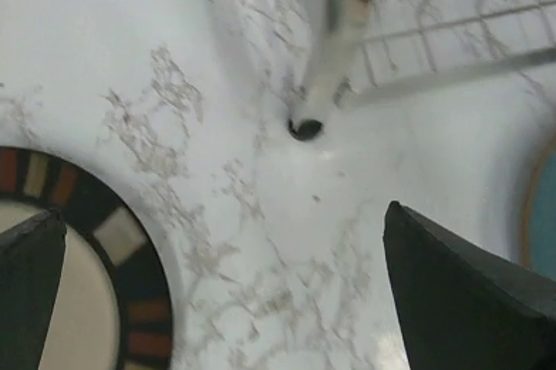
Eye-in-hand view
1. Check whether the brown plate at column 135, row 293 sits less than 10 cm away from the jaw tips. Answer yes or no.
No
